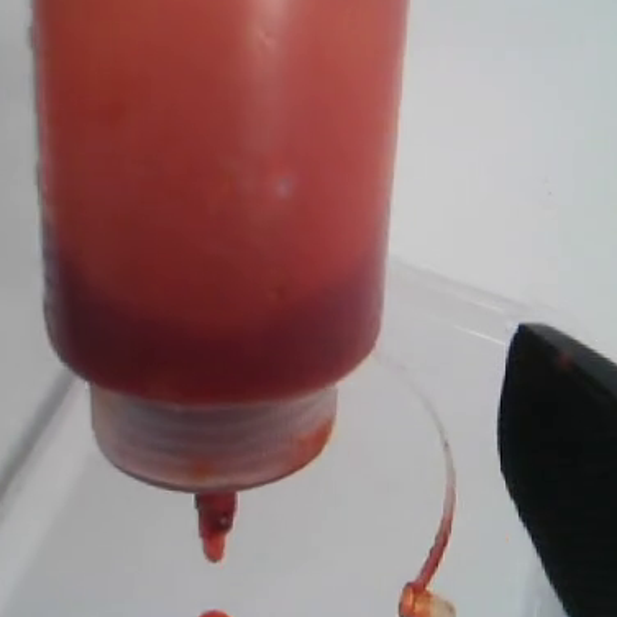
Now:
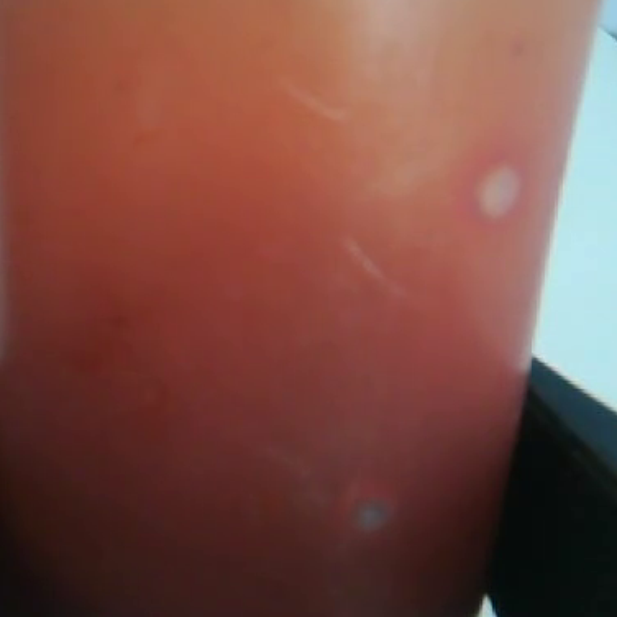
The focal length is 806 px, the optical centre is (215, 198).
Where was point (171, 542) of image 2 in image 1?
on the gripper
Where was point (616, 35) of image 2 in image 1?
out of view
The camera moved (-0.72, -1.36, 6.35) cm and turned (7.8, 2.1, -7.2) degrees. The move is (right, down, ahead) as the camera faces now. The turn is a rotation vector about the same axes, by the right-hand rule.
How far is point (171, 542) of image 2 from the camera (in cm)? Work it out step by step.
Same point in image 1: it moves with the camera, so can't triangulate
Depth ≈ 6.2 cm
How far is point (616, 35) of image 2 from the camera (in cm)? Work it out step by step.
Same point in image 1: out of view, so can't triangulate
Depth ≈ 54.4 cm
